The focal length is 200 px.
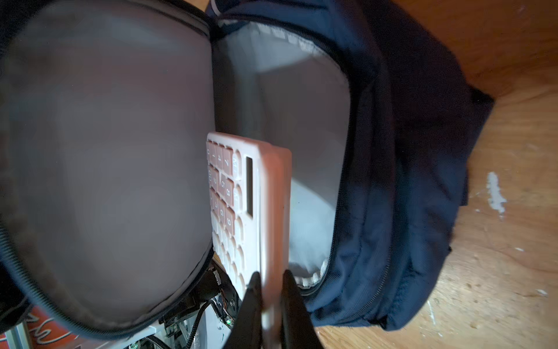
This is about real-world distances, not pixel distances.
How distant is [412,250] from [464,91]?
0.108 metres

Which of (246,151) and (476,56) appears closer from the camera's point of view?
(246,151)

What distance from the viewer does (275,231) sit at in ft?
0.249

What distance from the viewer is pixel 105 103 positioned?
149 mm

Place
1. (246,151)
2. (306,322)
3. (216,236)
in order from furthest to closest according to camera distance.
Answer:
(216,236), (246,151), (306,322)

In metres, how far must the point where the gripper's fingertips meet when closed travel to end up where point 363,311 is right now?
0.110

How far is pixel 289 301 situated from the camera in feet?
0.236

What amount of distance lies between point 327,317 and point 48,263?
216 mm

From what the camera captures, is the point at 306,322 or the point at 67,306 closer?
the point at 306,322

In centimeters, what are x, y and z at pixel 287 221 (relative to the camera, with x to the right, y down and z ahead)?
(0.6, 2.0, 7.8)

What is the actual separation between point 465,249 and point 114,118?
0.301m

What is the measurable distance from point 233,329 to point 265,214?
35 mm

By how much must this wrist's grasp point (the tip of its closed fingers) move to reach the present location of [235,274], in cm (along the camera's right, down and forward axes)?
(-2.2, 1.2, 2.8)

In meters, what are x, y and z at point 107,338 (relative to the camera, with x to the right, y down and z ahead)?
(-0.137, 0.132, 0.162)

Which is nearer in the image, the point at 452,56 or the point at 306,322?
the point at 306,322

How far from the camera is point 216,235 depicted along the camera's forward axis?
16.6 centimetres

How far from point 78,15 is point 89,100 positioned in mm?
52

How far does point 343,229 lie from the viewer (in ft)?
0.504

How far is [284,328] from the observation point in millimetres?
65

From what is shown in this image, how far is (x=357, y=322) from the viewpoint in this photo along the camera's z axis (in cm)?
16.4

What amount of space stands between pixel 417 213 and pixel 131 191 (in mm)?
222

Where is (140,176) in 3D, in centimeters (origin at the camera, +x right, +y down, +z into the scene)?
(-11.5, 0.7, 17.0)

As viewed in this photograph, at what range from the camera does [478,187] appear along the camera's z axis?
151mm

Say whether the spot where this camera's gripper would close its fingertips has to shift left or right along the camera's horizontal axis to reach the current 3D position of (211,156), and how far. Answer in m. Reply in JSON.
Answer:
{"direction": "left", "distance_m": 0.048}

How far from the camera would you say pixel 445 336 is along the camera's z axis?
0.583 feet

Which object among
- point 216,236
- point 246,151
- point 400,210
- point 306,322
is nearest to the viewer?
point 306,322

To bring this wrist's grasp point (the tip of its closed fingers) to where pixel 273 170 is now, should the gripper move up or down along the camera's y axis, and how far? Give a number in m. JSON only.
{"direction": "up", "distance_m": 0.050}
